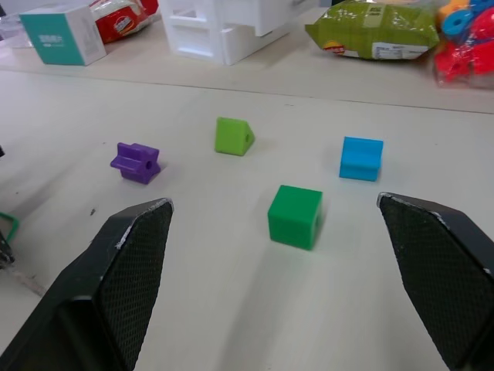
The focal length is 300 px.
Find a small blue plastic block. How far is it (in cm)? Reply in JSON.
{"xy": [360, 154], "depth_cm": 22.8}
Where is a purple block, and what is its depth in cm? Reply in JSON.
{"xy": [136, 160], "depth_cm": 25.8}
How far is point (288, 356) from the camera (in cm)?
14.6
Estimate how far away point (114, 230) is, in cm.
7.0
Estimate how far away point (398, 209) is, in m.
0.090
